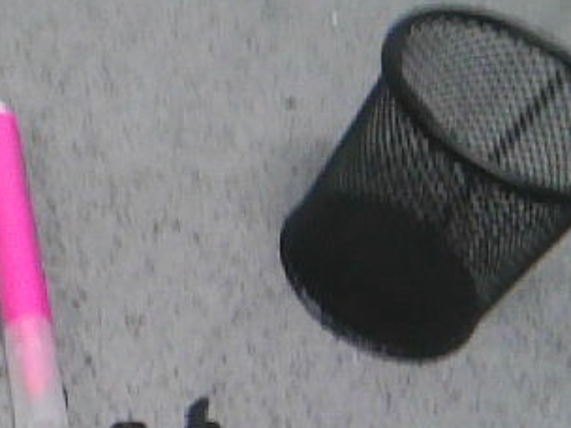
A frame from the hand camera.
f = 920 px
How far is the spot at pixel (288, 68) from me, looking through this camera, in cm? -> roughly 43.3 cm
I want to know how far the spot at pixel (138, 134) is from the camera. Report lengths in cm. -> roughly 36.4 cm
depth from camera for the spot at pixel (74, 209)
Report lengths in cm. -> roughly 32.6 cm
